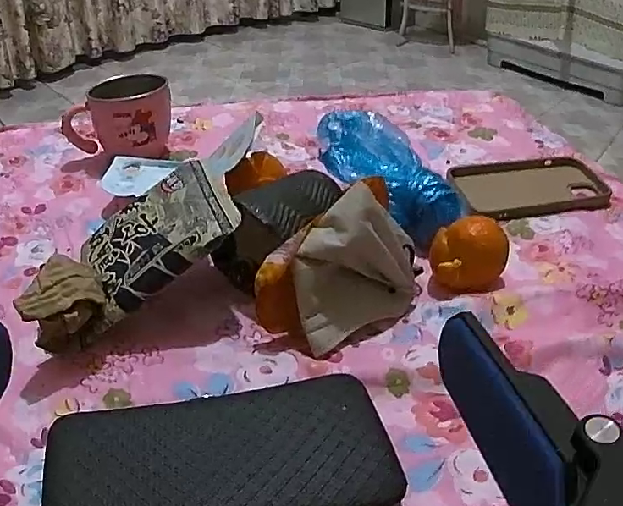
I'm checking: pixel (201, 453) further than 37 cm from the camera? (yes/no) No
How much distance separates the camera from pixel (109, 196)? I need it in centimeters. 41.8 cm
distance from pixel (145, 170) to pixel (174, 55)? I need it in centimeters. 224.1 cm
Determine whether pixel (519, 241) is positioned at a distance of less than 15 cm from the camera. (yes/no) No
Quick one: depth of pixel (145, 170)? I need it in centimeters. 40.6 cm
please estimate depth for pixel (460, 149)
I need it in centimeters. 48.9 cm
